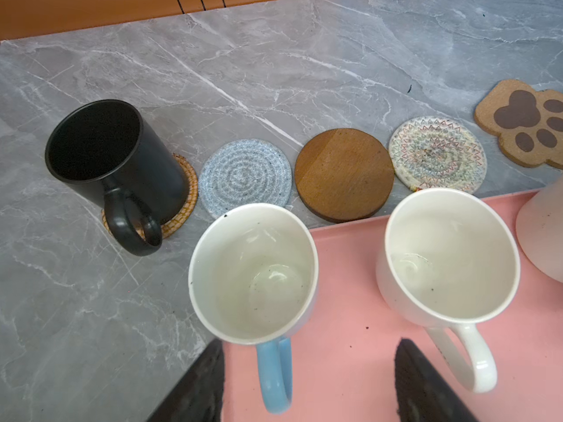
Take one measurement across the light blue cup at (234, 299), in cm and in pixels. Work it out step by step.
True span: about 7.6 cm
Endpoints: (189, 289), (307, 317)
Apparent span = sqrt((307 - 189)^2 + (317 - 289)^2) = 121 px
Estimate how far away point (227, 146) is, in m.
0.35
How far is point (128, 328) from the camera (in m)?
0.28
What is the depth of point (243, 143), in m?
0.35
